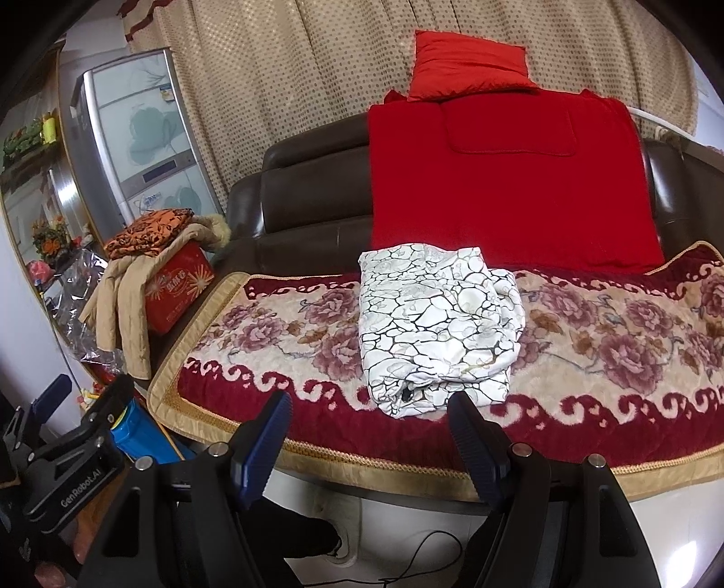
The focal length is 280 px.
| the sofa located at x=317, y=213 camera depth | 86.7 cm |
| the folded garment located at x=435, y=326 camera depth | 40.2 cm |
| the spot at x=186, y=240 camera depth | 70.0 cm |
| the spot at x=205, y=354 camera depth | 65.4 cm |
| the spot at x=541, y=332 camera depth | 39.7 cm |
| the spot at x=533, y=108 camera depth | 50.8 cm |
